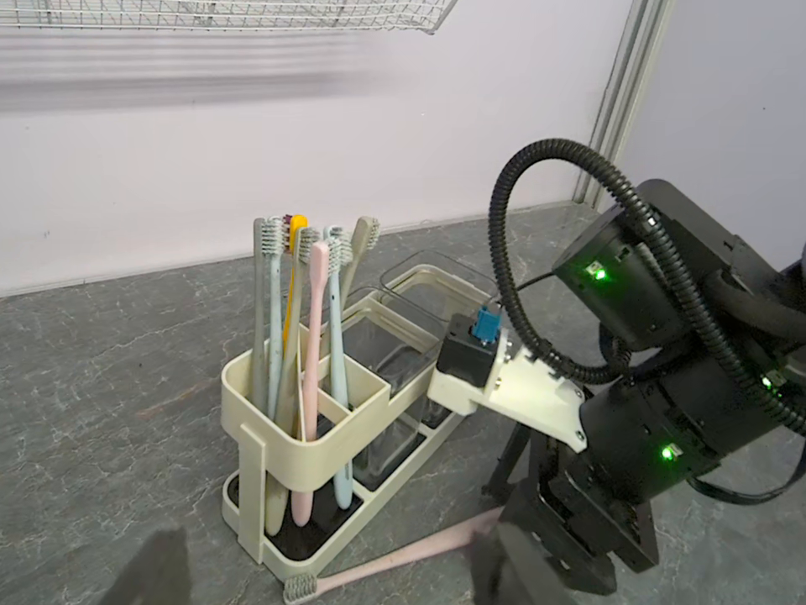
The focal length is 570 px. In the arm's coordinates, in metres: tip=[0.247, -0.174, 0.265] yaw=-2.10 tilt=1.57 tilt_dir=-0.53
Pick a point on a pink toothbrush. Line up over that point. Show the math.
Pink toothbrush: at (318, 250)
Spot straight below the gripper: below the picture
Offset right in the picture: about 0.002 m
Offset up in the picture: about 0.199 m
Picture right, in the arm's axes = (cos(yaw), sin(yaw)) = (cos(-2.10), sin(-2.10)) = (-0.505, -0.863)
Picture up, in the arm's axes = (-sin(yaw), cos(yaw)) = (0.863, -0.505)
Move = offset right * picture right + offset up * picture up = 0.002 * (-0.505, -0.863) + 0.199 * (0.863, -0.505) = (0.171, -0.102) m
New position = tip + move = (0.247, -0.174) + (0.171, -0.102) = (0.418, -0.276) m
Length of the move = sqrt(0.171^2 + (-0.102)^2) = 0.199 m
Lined up to begin with (within 0.02 m)? 0.199 >= 0.02, so no
